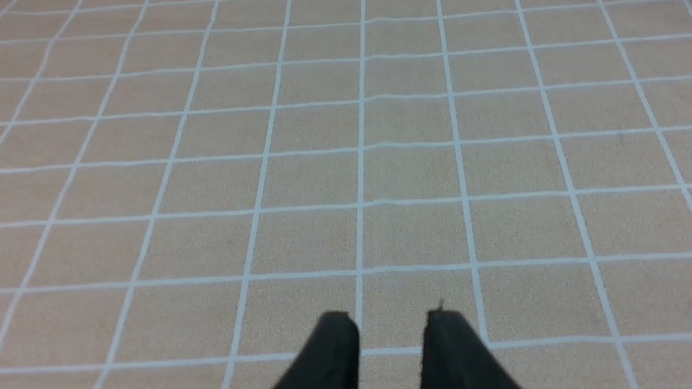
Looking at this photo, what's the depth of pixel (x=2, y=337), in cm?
29.6 cm.

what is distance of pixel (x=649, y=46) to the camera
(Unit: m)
0.392 m.

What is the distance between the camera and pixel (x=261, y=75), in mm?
409 mm.

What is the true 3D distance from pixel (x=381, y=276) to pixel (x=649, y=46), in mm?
212 mm.

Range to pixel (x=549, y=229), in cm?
30.6 cm.

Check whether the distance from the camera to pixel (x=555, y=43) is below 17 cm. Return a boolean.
False

